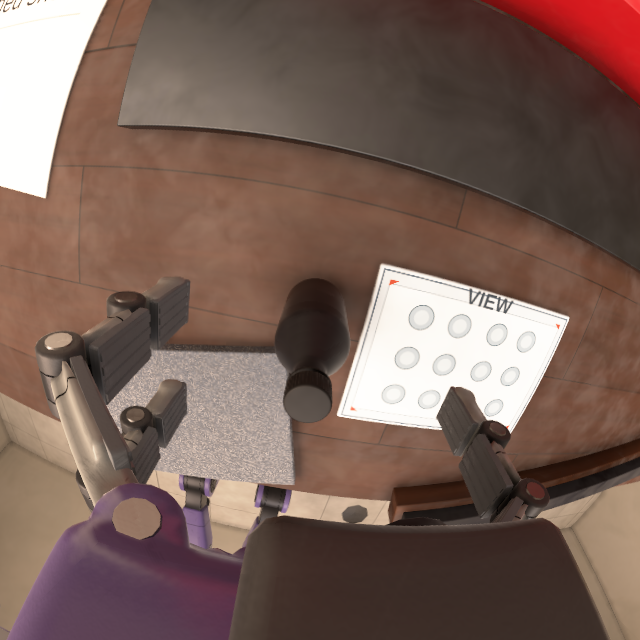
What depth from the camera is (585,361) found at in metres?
0.304

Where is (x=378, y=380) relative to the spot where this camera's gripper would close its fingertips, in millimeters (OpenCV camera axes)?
(56, 29, 154)

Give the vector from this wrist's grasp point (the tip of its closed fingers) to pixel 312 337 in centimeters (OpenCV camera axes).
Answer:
(-0.4, -1.9, 3.6)

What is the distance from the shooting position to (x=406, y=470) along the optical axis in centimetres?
36.3

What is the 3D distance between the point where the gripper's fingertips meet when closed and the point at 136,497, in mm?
115

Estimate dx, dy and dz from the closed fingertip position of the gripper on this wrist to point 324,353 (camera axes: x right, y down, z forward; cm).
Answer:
(0.3, -1.0, 3.3)

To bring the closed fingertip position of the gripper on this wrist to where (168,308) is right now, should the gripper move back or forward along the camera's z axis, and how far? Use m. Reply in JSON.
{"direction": "back", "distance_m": 0.036}

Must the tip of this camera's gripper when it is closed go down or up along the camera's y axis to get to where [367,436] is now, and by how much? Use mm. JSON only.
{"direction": "down", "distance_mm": 98}

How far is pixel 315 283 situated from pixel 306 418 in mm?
125

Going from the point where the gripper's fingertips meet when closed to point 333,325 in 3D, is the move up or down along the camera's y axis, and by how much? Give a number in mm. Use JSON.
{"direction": "up", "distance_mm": 25}

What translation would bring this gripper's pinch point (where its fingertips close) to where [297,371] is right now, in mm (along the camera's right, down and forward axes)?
(-11, -3, 12)

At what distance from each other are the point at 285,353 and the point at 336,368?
0.033 m

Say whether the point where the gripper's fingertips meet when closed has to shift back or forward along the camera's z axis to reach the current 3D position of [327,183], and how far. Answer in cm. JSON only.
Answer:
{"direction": "forward", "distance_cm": 9.2}

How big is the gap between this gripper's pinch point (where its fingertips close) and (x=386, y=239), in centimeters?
15.4

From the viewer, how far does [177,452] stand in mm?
339

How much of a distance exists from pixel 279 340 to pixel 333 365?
0.037m

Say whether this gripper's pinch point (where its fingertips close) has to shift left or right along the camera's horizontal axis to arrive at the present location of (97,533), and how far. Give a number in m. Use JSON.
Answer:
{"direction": "left", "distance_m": 0.030}

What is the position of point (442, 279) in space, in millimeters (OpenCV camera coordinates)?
(105, -35, 267)

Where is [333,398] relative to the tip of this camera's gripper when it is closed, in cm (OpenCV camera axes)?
(1.4, 4.9, 16.9)

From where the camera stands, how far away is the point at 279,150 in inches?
9.18
